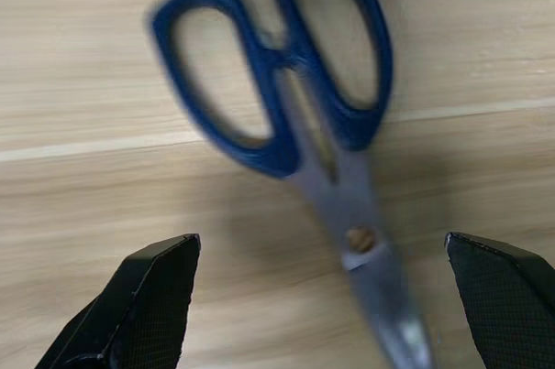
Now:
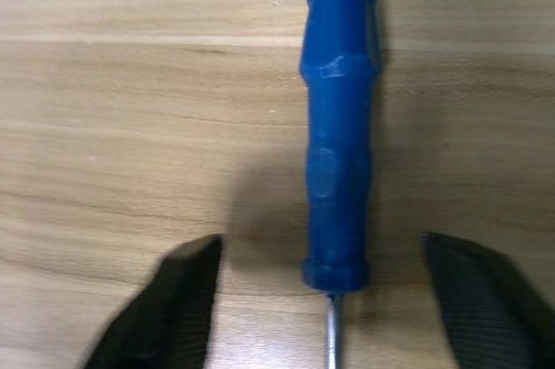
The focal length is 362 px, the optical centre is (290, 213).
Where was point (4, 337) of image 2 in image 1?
out of view
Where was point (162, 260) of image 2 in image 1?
on the gripper
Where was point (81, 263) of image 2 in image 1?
out of view
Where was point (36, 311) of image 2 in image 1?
out of view
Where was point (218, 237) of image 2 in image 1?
on the gripper
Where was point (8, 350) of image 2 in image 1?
out of view
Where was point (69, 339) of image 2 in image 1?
out of view
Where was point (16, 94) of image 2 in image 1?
out of view
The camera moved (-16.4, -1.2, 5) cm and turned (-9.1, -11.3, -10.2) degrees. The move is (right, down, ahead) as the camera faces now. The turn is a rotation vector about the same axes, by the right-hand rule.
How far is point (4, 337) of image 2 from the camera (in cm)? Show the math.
Same point in image 1: out of view, so can't triangulate
Estimated depth ≈ 12.4 cm
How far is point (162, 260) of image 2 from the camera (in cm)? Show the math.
Same point in image 1: it moves with the camera, so can't triangulate
Estimated depth ≈ 8.2 cm
